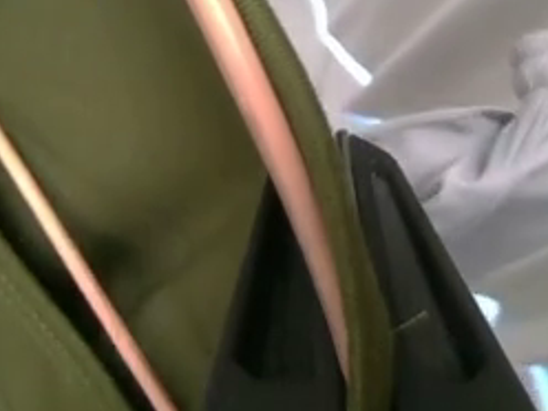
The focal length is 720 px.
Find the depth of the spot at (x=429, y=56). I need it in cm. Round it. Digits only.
137

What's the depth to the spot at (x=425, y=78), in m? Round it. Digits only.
1.40

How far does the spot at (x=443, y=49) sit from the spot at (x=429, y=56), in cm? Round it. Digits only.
4

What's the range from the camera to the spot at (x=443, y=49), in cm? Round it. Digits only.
133

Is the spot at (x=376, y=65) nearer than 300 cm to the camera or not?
Yes.

